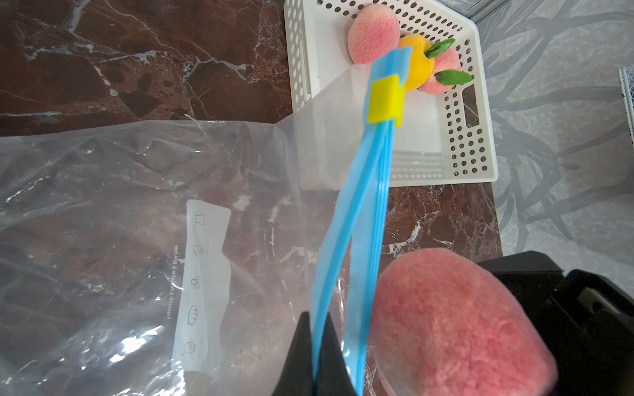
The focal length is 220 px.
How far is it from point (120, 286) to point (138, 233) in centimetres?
4.3

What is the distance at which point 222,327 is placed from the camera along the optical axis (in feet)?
0.745

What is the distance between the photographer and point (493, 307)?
3.28 inches

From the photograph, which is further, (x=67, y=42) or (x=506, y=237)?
(x=506, y=237)

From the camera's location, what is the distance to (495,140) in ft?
1.885

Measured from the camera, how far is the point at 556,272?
12.6cm

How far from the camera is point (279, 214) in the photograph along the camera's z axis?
0.268m

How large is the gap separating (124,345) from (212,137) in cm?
19.4

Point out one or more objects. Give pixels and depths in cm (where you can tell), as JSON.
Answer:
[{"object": "yellow slider", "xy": [385, 99], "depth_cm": 6.8}, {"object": "white perforated basket", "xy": [479, 137], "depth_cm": 37.9}, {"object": "clear zip-top bag", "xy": [137, 240]}, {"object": "peach", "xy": [459, 325], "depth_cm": 8.1}]

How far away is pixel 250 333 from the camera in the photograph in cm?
23.9

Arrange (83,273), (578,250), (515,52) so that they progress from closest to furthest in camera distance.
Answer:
(83,273) → (578,250) → (515,52)

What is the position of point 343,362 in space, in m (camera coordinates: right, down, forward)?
(0.009, 0.048, 0.069)

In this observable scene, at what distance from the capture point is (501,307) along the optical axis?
84mm

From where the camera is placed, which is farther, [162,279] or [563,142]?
[563,142]

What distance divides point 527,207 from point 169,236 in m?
0.722

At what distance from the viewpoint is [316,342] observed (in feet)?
0.234

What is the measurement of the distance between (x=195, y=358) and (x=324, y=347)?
209 mm

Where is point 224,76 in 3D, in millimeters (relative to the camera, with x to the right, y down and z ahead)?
(-105, -129, 254)
